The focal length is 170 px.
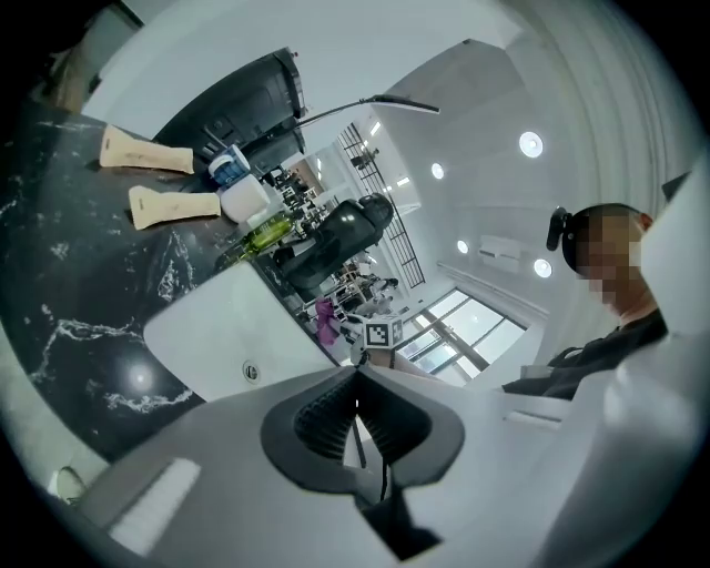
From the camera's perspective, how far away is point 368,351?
400 millimetres

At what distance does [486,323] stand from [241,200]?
20.472 feet

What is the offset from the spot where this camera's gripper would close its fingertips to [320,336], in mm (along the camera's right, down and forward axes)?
(-104, 97, 349)

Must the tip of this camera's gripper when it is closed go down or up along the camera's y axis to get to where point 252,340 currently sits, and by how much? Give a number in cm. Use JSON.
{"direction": "down", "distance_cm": 9.1}

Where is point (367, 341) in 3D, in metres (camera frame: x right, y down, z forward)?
(0.032, 0.133, 0.375)

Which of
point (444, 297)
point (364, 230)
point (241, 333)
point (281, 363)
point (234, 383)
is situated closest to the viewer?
point (234, 383)

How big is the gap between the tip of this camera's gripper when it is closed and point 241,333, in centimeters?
37.9

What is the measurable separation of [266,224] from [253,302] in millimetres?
190

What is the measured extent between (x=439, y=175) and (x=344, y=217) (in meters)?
5.290

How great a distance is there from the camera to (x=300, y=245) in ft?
3.391

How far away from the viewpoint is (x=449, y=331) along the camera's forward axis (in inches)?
195.37

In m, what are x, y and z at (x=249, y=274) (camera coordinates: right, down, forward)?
(-0.241, -0.021, 0.349)

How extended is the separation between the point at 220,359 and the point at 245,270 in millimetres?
203

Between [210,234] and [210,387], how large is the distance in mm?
281

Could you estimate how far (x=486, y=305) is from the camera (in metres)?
4.869

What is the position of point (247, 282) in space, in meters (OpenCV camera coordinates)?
(-0.245, -0.003, 0.351)

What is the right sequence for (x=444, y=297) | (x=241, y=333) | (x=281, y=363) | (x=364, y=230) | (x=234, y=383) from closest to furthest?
(x=234, y=383), (x=241, y=333), (x=281, y=363), (x=364, y=230), (x=444, y=297)

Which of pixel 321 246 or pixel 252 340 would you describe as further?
pixel 321 246

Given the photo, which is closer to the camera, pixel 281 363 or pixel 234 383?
pixel 234 383

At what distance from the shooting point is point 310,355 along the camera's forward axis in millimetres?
460

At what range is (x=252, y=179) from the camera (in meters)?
0.309

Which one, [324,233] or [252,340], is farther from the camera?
[324,233]

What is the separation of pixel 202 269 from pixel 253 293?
18.0cm

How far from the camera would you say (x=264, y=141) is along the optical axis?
114.3 centimetres

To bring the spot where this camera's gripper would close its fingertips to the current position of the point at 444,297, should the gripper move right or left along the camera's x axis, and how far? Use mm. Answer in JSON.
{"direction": "right", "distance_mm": 3577}

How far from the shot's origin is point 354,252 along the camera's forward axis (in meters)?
0.956

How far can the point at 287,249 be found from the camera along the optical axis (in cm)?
104.1
